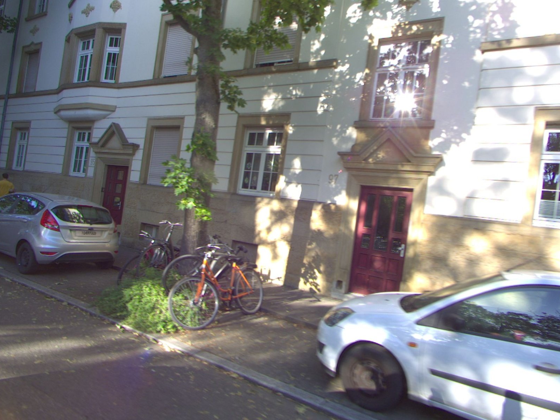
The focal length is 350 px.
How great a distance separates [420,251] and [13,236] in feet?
25.4

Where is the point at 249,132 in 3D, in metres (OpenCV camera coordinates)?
(-0.78, -1.94, 9.11)

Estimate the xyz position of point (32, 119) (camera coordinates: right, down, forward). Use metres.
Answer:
(-9.99, -3.52, 14.32)

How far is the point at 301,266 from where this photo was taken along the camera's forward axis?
302 inches

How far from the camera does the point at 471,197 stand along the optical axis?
6.20 metres

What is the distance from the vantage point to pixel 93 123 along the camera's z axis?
12131 mm

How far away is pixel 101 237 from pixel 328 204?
4714mm

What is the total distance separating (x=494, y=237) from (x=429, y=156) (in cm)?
175

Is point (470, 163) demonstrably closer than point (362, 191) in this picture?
Yes

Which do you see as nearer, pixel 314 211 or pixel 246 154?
pixel 314 211

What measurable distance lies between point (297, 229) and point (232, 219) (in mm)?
1874

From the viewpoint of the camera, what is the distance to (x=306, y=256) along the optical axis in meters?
7.64

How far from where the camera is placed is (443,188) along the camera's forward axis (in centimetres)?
649

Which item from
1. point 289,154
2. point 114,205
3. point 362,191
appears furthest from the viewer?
point 114,205

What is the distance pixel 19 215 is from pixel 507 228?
8.95 meters

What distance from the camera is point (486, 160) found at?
242 inches

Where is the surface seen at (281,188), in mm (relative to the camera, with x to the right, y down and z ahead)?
(39, -481, 8200)

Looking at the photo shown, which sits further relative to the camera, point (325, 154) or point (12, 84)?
point (12, 84)

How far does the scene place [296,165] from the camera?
26.4ft

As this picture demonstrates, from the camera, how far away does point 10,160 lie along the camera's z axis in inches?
593

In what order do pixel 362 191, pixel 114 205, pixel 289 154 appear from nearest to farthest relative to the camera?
1. pixel 362 191
2. pixel 289 154
3. pixel 114 205

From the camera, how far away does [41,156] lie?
543 inches

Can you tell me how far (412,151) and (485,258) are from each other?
2240 millimetres
